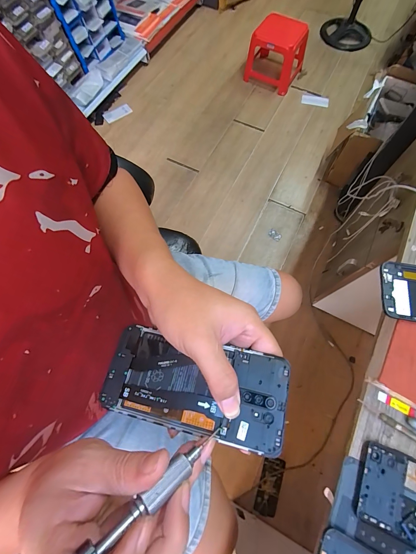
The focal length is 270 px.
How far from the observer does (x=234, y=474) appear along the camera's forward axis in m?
0.982

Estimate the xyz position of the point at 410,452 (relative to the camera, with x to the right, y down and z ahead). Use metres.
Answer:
(0.235, 0.199, 0.324)

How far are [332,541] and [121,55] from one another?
6.331 feet

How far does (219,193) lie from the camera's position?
1.256m

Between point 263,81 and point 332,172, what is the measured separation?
701mm

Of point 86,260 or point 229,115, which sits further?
point 229,115

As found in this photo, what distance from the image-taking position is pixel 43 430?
30.5 centimetres

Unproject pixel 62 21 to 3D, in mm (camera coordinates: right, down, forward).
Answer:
(-657, -1167, 1142)

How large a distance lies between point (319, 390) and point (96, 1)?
6.548ft

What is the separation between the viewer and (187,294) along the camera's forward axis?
0.247 meters

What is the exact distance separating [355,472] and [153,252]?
33.2 centimetres

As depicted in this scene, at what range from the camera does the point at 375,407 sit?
338 millimetres

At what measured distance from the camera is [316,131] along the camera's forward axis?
4.406 feet

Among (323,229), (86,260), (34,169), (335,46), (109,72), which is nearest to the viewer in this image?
(34,169)

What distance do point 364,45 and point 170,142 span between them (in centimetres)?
131.9

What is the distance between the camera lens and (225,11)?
5.388ft

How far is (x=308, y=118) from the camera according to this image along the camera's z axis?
1.373 metres

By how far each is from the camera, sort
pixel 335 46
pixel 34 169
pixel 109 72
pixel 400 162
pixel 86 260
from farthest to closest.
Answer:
pixel 335 46, pixel 109 72, pixel 400 162, pixel 86 260, pixel 34 169

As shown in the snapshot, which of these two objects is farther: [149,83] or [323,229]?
[149,83]

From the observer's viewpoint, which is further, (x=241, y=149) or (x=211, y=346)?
(x=241, y=149)

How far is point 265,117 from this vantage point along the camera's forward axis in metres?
1.363

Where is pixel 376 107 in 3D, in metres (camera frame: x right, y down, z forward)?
(0.717, -0.724, 1.037)

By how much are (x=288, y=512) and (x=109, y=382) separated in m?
1.006
